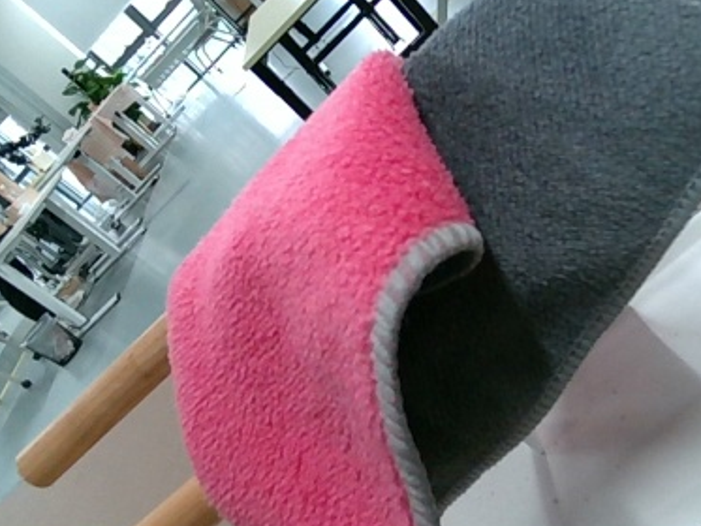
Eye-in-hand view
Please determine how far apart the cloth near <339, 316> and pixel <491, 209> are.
About 5.0 cm

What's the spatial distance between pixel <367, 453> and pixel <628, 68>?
About 10.1 cm

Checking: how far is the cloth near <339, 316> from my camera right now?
About 14.2 cm

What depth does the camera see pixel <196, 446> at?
About 18.8 cm

